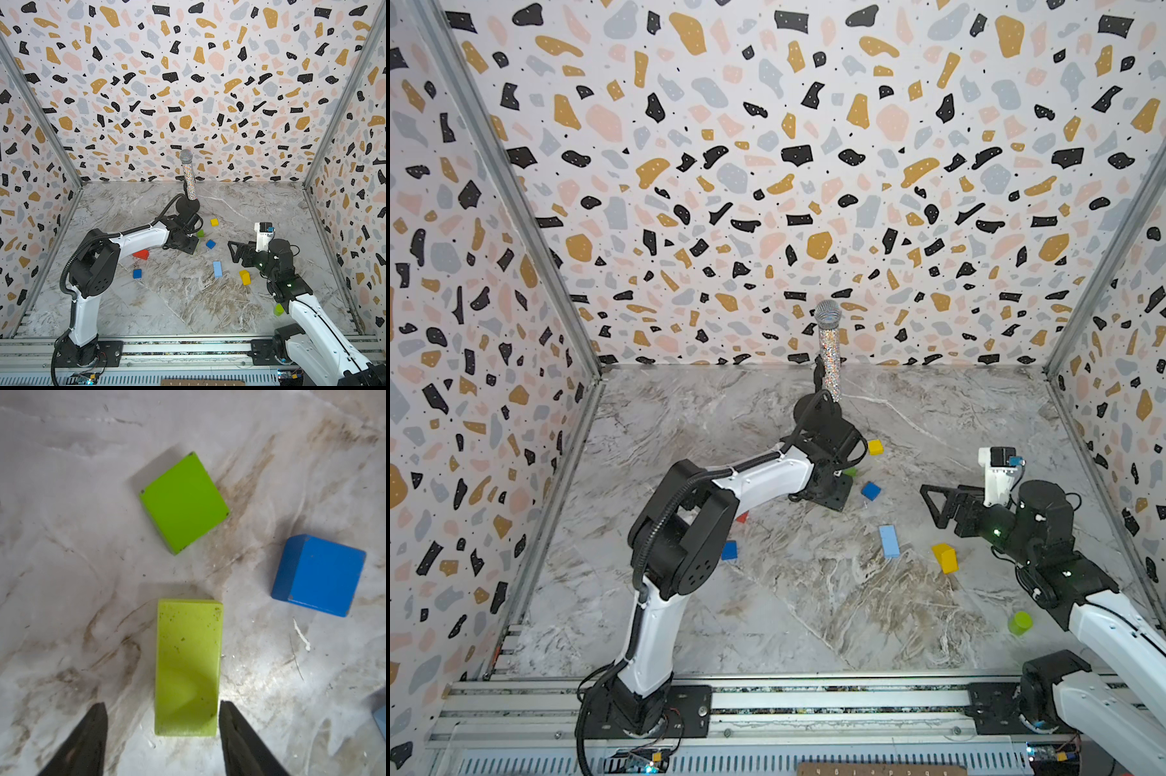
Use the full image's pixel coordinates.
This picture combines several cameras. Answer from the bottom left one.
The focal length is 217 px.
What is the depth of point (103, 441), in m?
0.104
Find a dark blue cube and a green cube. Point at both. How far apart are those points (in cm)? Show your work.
Dark blue cube: pixel (319, 573), depth ≈ 9.8 cm
Green cube: pixel (184, 502), depth ≈ 9.3 cm
Difference in the image plane ≈ 6.8 cm
Depth difference = 9.8 − 9.3 = 0.5 cm
Distance = √(difference in the image plane² + depth difference²) = √(6.8² + 0.5²) = 6.8 cm
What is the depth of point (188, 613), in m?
0.099
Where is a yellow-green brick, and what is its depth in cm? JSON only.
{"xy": [189, 667], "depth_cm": 10.1}
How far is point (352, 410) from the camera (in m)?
0.106
